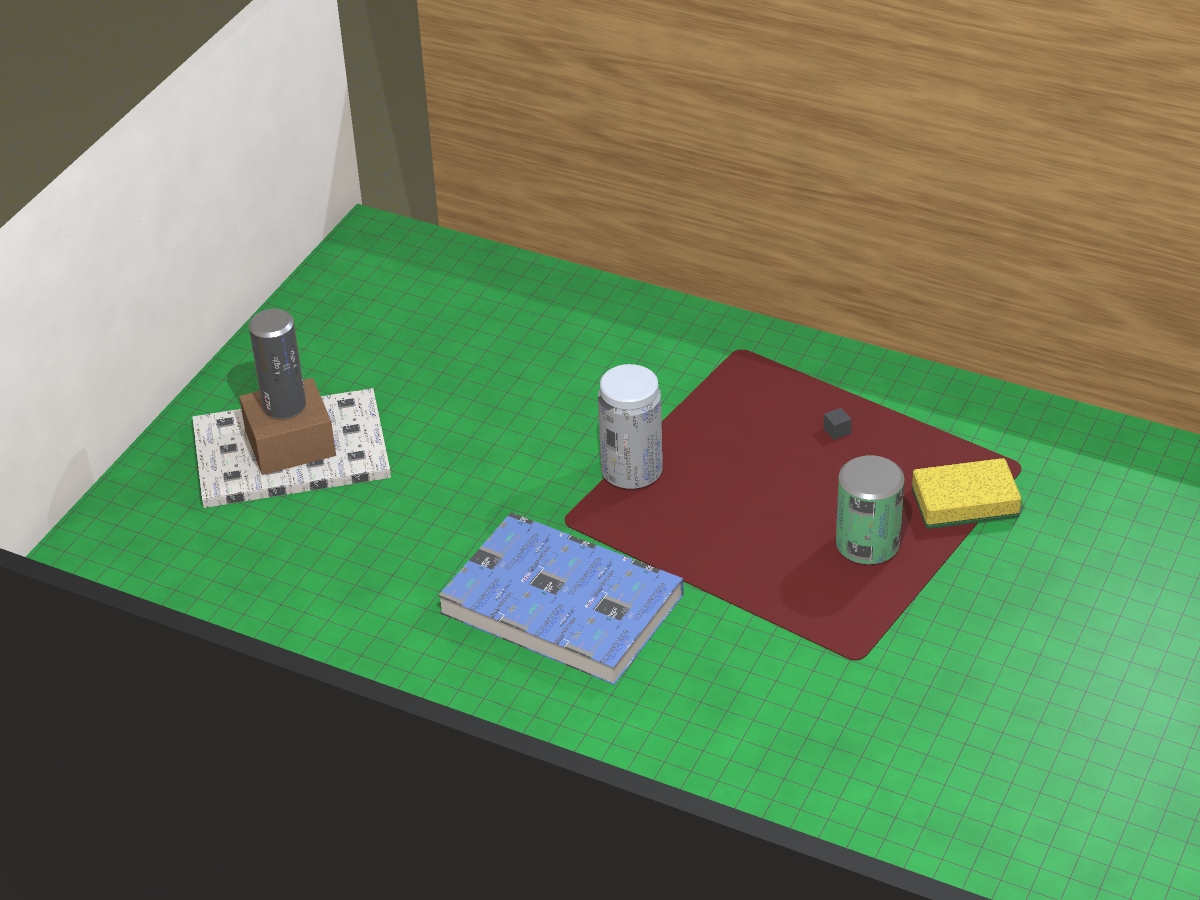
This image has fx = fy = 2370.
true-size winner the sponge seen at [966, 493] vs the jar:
the jar
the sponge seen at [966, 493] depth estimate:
2.78 metres
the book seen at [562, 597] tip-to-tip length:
0.23 metres
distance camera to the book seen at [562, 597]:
2.68 metres
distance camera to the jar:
2.78 metres
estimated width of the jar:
0.07 metres
